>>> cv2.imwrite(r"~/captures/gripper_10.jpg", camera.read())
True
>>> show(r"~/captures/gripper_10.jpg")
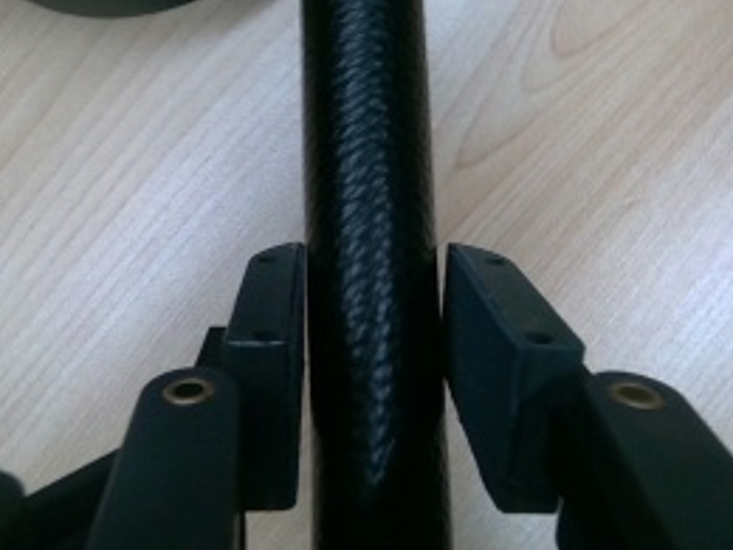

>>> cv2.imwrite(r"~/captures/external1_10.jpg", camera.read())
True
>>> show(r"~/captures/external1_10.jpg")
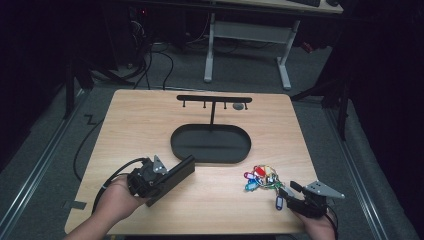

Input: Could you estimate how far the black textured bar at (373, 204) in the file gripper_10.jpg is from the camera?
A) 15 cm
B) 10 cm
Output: B) 10 cm
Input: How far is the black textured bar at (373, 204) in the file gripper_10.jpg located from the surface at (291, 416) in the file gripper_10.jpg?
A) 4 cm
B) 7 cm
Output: A) 4 cm
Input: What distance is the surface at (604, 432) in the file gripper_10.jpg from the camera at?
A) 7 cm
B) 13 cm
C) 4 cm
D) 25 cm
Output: A) 7 cm
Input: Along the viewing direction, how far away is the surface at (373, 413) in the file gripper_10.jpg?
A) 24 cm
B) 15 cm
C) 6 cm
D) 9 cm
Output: D) 9 cm
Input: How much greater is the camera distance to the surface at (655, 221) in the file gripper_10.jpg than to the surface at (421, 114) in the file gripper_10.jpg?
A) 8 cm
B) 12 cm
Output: A) 8 cm
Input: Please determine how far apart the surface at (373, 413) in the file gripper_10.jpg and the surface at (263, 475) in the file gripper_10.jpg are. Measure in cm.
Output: 2 cm
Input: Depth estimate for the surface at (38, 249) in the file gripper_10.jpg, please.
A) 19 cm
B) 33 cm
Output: A) 19 cm
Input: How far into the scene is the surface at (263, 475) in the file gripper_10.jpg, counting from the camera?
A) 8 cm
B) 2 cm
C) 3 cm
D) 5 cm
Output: A) 8 cm
